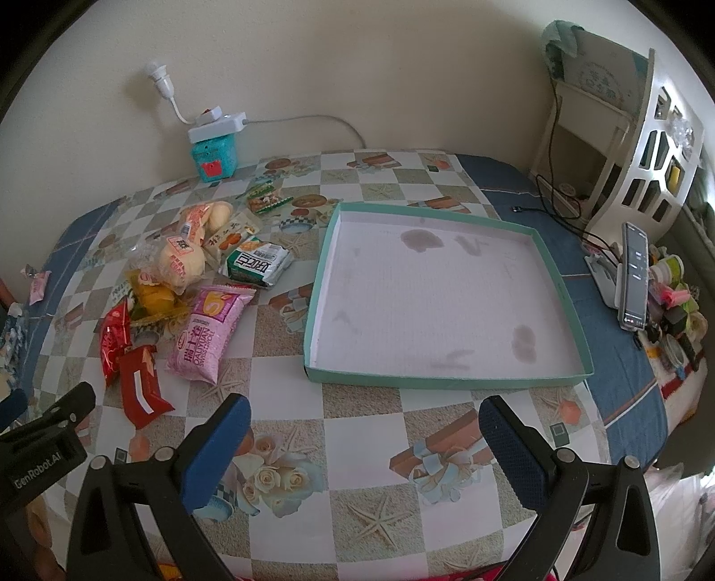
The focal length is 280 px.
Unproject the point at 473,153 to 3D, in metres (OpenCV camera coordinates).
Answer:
(0.270, -0.392, 0.546)

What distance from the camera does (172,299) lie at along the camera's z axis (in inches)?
10.22

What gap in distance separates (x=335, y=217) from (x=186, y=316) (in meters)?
0.22

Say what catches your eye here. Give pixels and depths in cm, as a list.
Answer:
- worktop (367, 429): 21.3 cm
- shallow teal tray (447, 383): 22.1 cm

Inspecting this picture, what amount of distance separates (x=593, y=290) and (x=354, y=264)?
372mm

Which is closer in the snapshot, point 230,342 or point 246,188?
point 230,342

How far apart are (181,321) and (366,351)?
0.21 metres

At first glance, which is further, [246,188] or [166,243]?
[246,188]

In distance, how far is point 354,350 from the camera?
252 mm

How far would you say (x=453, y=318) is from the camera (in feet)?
0.90

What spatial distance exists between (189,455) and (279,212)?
14.78 inches

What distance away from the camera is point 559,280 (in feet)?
0.93

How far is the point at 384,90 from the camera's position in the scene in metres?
0.41

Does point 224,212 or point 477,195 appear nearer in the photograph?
point 224,212

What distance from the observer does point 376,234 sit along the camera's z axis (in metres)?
0.34

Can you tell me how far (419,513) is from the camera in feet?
0.55

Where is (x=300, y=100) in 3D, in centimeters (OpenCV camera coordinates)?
(-12.3, -42.2, 40.9)

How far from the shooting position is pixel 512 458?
7.3 centimetres
